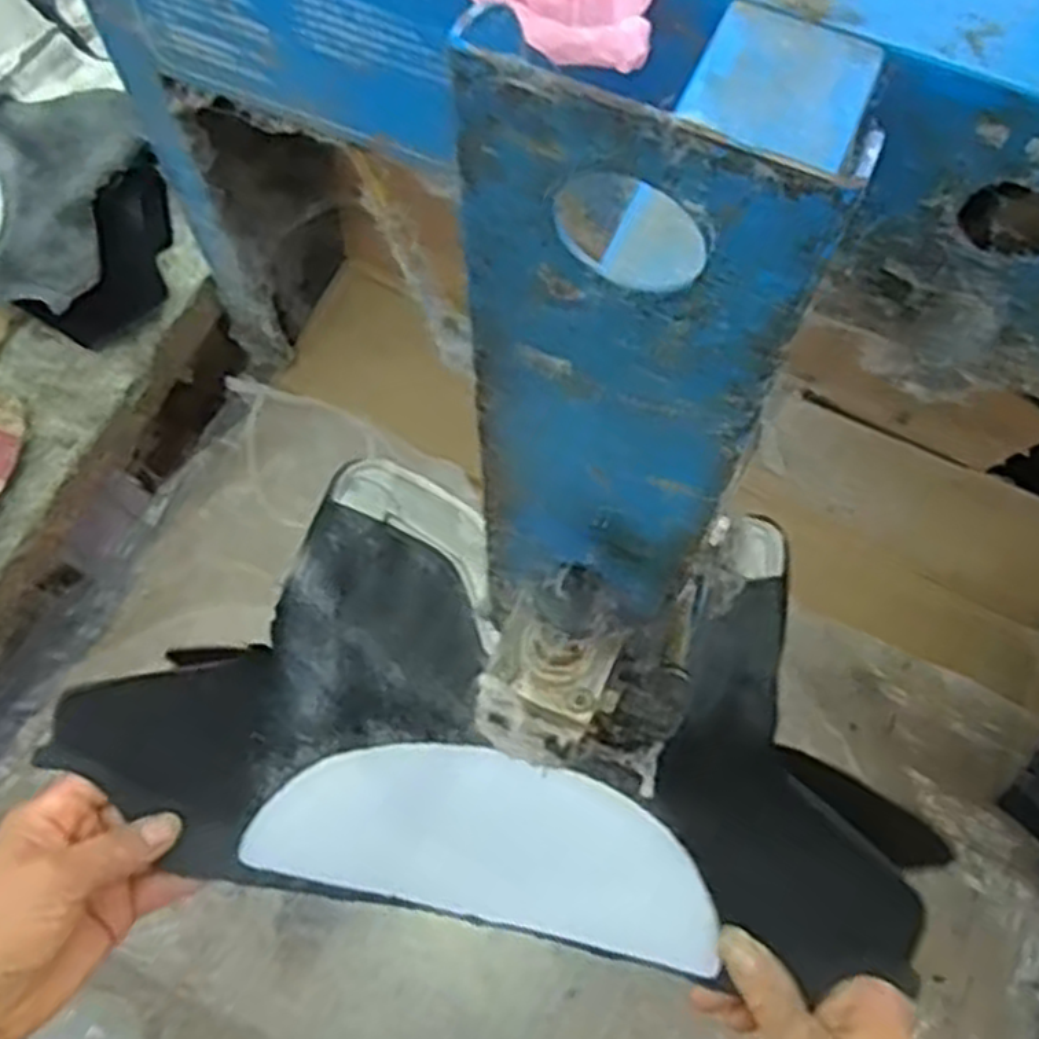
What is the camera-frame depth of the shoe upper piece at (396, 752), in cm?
45.4
